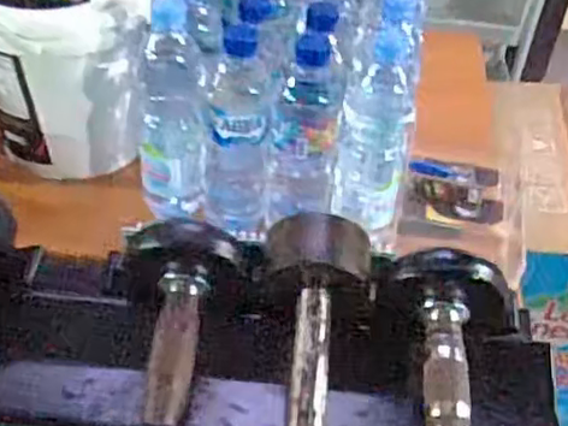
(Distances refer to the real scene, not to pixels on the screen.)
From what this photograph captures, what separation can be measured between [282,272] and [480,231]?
0.315 m

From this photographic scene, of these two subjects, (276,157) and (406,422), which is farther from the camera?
(276,157)

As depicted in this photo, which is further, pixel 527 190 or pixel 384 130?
pixel 527 190

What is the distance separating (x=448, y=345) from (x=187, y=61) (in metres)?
0.362

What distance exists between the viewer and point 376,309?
633 mm

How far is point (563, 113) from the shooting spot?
1.147 meters

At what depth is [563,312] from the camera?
3.303ft

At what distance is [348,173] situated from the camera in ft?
2.529

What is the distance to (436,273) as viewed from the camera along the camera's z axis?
63.0cm

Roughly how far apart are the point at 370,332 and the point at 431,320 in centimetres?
5.1

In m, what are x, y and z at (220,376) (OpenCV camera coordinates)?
(-0.051, 0.133, 0.633)

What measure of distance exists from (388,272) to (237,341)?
13.6 cm

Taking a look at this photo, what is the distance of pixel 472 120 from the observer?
4.173ft

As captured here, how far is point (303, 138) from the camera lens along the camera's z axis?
73.7cm

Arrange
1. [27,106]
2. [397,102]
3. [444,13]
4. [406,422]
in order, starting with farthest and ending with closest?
[444,13]
[27,106]
[397,102]
[406,422]

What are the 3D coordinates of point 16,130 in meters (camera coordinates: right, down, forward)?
(-0.305, -0.094, 0.890)

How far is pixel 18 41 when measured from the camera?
770 mm

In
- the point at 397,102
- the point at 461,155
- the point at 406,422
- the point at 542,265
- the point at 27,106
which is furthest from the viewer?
the point at 461,155

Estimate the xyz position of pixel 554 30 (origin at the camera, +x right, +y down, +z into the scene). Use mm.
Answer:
(926, -625, 2638)

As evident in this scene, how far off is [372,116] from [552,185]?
0.396 metres

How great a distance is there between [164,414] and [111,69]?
0.411m

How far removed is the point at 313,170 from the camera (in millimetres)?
770

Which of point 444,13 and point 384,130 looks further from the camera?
point 444,13
